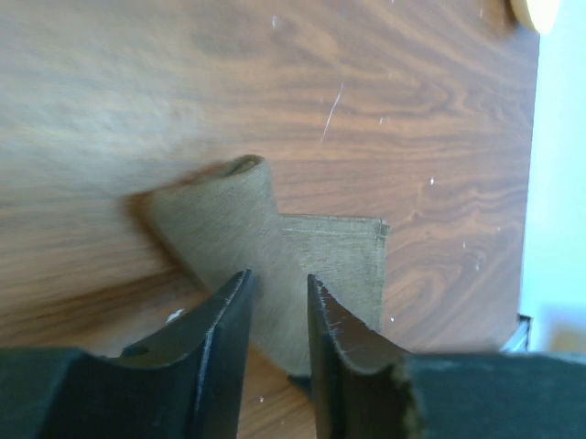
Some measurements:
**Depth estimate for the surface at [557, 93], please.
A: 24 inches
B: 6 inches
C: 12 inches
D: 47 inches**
A: 24 inches

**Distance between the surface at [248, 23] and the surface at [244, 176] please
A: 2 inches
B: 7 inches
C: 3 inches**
C: 3 inches

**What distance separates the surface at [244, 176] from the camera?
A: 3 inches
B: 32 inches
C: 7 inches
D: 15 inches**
C: 7 inches

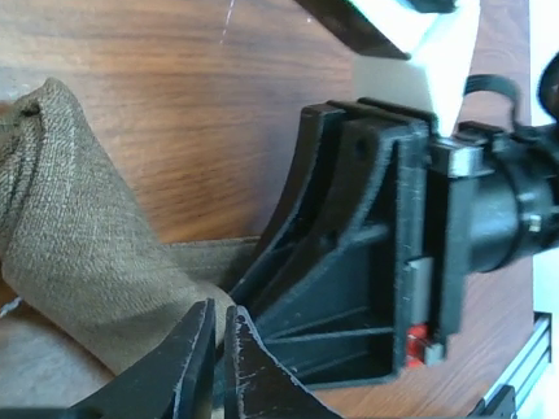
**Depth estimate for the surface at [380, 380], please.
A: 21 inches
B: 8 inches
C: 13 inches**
B: 8 inches

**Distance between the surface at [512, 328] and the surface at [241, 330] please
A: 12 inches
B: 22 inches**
B: 22 inches

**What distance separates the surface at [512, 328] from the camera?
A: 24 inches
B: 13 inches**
A: 24 inches

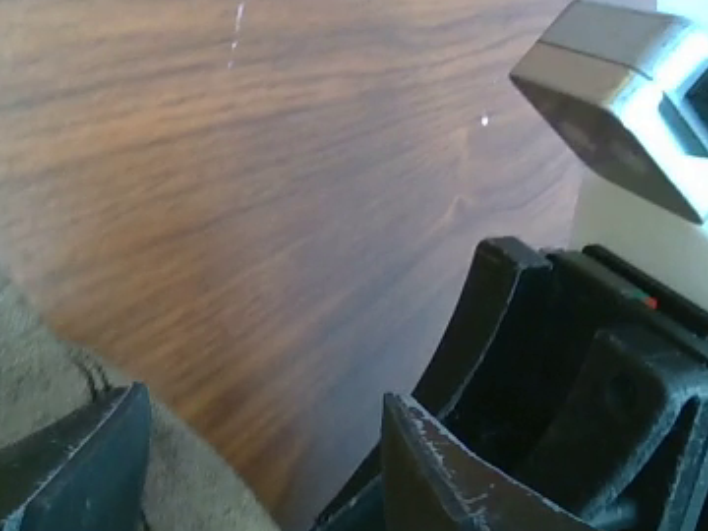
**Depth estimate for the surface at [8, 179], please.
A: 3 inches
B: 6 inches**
B: 6 inches

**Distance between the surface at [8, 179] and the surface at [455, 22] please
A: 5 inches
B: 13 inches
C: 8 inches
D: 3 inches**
C: 8 inches

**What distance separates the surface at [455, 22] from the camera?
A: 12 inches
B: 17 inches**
A: 12 inches

